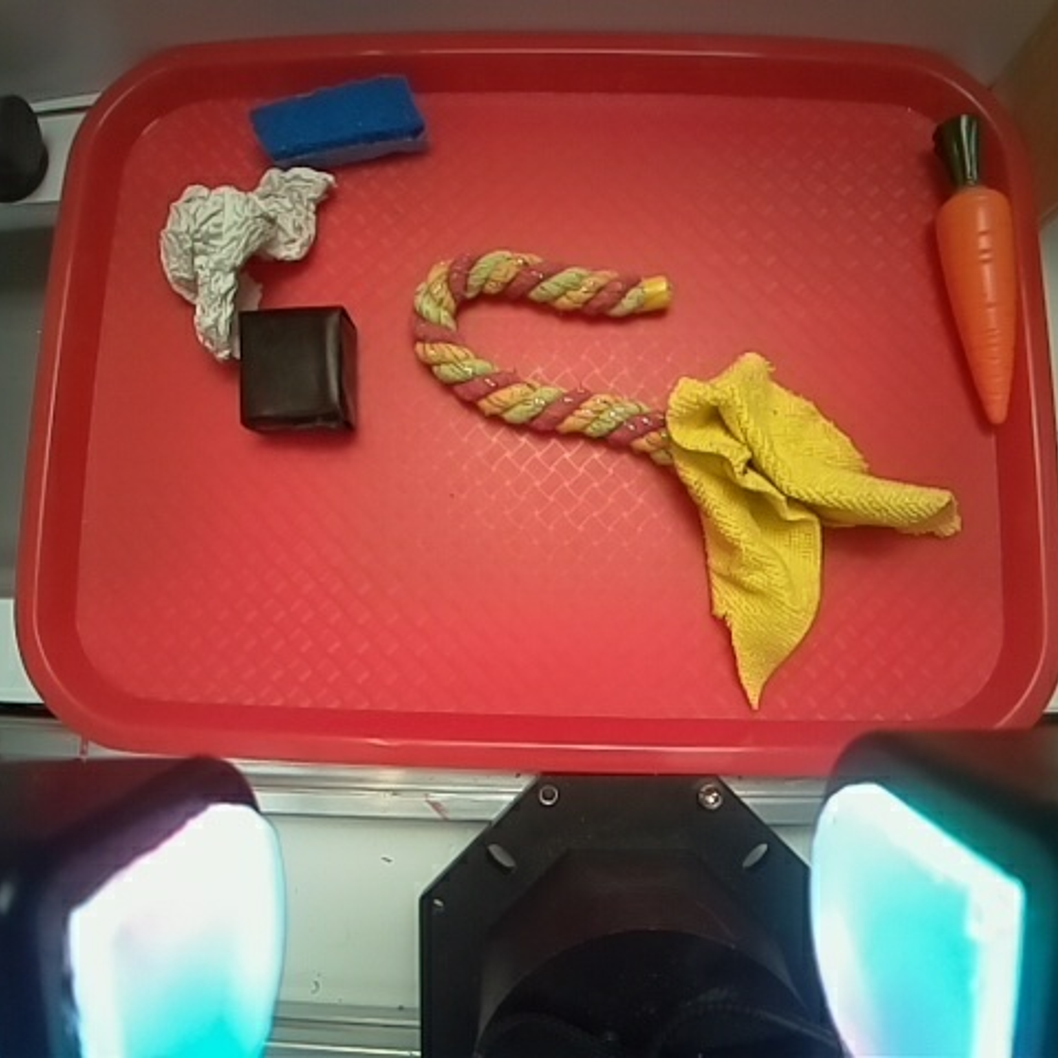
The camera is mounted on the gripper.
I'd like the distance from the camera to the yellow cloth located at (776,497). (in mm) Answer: I'd say 283 mm.
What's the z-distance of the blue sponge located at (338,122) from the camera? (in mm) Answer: The camera is 321 mm from the blue sponge located at (338,122).
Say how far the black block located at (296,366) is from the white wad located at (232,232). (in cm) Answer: I'd say 6.6 cm.
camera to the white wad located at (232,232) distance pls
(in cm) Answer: The white wad located at (232,232) sits about 30.1 cm away.
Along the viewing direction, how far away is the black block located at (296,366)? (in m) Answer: 0.298 m or so.
